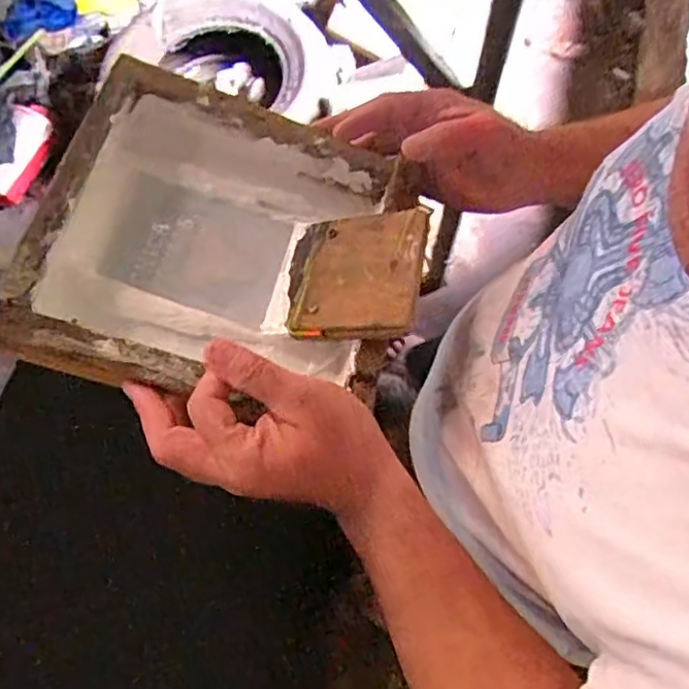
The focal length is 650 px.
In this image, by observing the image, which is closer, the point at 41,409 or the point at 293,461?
the point at 293,461

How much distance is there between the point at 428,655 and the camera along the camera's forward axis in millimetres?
375

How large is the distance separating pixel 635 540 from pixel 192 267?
1.181 feet

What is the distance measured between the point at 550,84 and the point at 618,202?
1866 millimetres

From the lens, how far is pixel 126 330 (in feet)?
1.536

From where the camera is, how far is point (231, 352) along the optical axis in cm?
39.1

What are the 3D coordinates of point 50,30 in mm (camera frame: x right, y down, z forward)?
(-839, -895, 1853)

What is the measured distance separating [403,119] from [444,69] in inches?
26.71

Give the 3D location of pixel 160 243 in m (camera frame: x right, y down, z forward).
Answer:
(-0.142, -0.077, 0.500)

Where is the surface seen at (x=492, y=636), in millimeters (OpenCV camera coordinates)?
(83, 165, 367)

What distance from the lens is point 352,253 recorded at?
1.585 feet

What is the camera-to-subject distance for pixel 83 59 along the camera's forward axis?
73.79 inches

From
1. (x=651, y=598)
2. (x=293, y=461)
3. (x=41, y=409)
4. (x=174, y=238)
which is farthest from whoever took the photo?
(x=41, y=409)

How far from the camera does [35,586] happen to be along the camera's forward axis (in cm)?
57.3

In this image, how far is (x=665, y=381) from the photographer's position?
0.268 m

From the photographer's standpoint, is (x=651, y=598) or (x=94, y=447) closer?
(x=651, y=598)

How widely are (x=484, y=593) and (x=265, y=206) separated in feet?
1.096

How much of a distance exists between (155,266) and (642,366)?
1.147ft

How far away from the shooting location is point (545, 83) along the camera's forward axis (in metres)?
1.991

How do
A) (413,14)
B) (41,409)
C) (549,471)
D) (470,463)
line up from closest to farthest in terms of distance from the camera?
(549,471), (470,463), (41,409), (413,14)

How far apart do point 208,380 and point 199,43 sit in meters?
1.658

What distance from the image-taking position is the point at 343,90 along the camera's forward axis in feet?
5.234

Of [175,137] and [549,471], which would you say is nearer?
[549,471]
